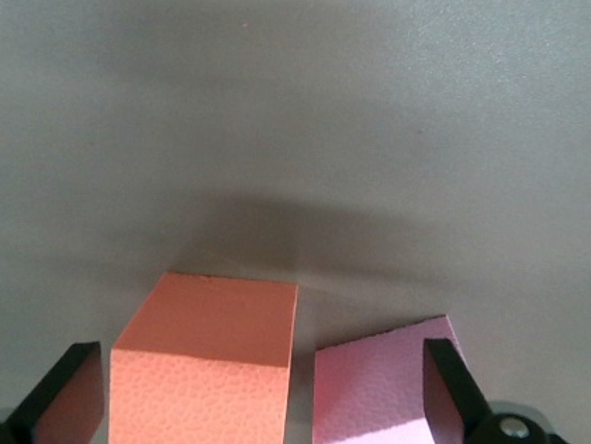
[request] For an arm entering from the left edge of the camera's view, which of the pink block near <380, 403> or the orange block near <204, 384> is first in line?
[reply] the orange block
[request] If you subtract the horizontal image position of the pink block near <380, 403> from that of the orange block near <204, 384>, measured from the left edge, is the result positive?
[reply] no
